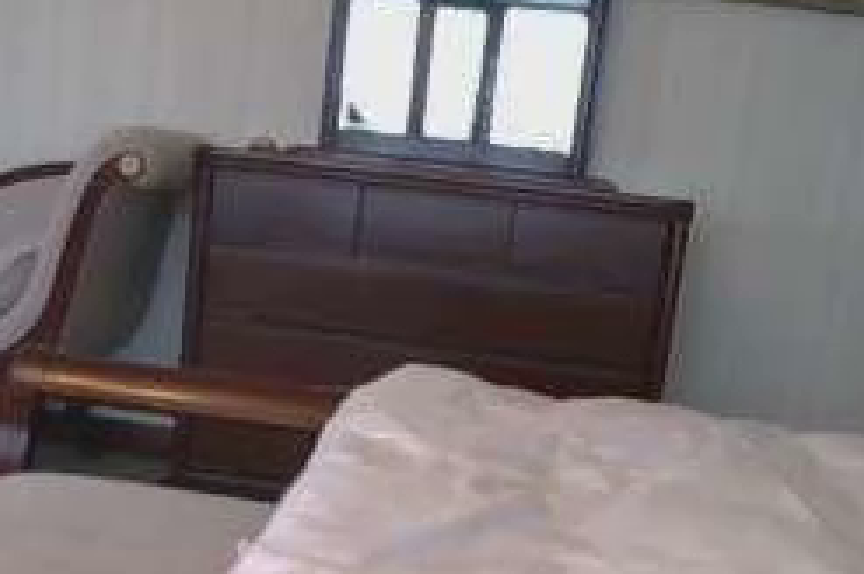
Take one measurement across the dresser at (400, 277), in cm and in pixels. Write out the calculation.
Real span ≈ 114.2 cm
Endpoints: (189, 252), (672, 310)
Apparent span = √((672 − 189)² + (310 − 252)²) = 486 px
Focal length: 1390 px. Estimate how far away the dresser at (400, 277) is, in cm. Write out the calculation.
Depth = focal length × real span / apparent span = 1390 × 114.2 / 486 = 326.6 cm
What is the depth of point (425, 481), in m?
1.20
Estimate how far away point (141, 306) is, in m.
3.64
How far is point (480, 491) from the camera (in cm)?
119.4
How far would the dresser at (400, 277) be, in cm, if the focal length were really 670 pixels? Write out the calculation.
Depth = focal length × real span / apparent span = 670 × 114.2 / 486 = 157.4 cm
